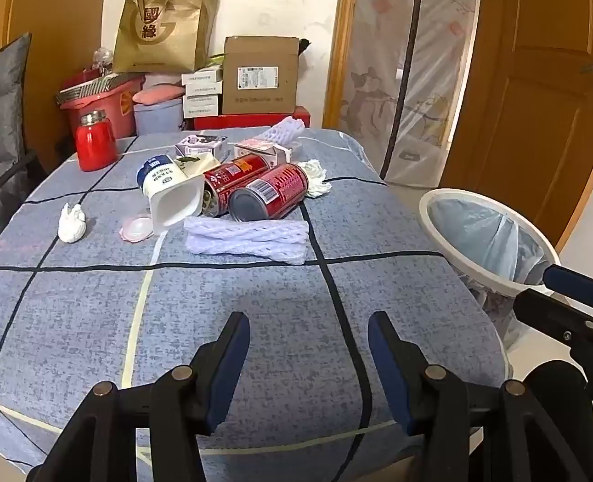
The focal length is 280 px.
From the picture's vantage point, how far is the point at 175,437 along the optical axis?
5.1 centimetres

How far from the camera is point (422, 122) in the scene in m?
1.360

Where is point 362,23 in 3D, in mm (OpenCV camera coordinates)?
(296, -1031, 1018)

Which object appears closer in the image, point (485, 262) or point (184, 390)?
point (184, 390)

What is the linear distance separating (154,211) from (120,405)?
0.216 meters

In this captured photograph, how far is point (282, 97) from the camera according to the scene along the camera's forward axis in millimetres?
851

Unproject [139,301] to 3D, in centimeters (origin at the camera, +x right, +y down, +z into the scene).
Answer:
(-12.8, 4.9, 20.1)

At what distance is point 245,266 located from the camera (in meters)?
0.244

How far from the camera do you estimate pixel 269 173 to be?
0.289 m

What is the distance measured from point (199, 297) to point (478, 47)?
1701 mm

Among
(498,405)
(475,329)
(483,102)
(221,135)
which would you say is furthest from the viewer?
(483,102)

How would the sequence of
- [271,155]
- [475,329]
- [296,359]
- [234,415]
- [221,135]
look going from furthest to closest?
[221,135] > [271,155] > [475,329] > [296,359] > [234,415]

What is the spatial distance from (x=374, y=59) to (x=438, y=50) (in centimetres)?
38.3

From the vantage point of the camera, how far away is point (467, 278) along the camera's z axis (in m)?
0.265

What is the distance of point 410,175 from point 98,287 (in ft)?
5.502

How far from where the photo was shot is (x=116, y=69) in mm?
659

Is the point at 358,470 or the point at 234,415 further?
the point at 358,470

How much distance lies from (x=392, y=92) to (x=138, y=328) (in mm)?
1485

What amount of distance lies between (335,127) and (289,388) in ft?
3.617

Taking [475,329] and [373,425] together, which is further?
[475,329]

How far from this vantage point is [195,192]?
11.02 inches

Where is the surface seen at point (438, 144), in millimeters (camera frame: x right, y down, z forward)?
(833, -573, 1453)

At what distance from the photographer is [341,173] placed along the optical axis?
1.318ft
